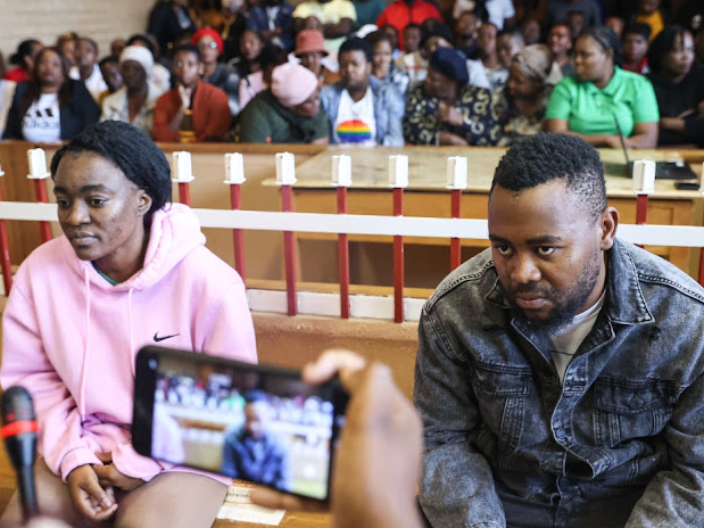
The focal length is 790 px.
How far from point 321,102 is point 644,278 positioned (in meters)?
3.13

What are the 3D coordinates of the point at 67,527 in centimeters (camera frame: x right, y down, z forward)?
(-21, 19, 57)

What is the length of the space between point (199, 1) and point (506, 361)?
839cm

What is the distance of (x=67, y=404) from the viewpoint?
74.6 inches

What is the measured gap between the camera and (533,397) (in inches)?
63.7

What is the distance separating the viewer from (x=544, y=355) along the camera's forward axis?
1571 millimetres

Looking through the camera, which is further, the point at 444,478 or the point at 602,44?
the point at 602,44

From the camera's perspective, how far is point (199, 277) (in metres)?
1.83

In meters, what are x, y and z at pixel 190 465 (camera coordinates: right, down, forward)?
(-0.20, 0.25, 0.96)

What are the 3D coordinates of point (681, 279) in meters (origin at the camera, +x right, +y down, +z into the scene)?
(0.66, 0.03, 1.58)

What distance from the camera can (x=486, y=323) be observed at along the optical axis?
5.29 ft

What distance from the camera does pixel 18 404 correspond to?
862 millimetres

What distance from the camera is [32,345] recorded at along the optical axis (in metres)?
1.92

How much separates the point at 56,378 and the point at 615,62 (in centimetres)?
342

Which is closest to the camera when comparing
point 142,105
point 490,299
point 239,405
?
point 239,405

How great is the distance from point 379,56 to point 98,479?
3.65 m

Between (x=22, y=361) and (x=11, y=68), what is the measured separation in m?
5.70

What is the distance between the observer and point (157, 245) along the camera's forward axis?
6.08 ft

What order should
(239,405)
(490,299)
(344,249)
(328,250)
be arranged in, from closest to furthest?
1. (239,405)
2. (490,299)
3. (344,249)
4. (328,250)

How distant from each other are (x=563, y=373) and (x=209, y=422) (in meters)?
0.89

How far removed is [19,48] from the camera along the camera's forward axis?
6462 mm

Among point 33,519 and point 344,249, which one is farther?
point 344,249

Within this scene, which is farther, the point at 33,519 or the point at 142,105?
the point at 142,105
